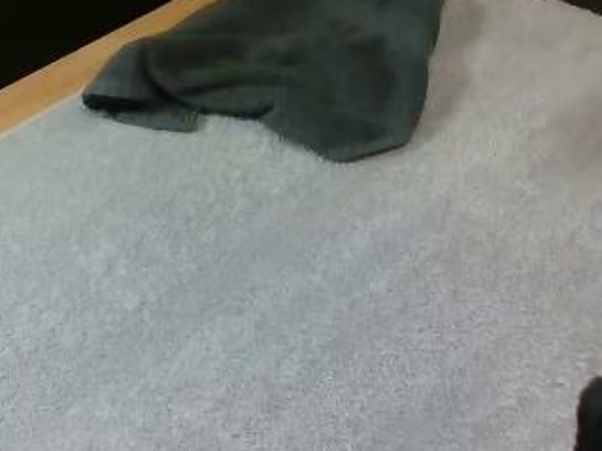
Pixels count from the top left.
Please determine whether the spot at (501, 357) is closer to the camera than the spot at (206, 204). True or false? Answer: True
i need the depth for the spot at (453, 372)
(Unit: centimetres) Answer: 53.8
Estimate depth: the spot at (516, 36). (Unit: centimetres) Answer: 78.9
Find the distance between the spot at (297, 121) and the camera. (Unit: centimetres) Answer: 70.0
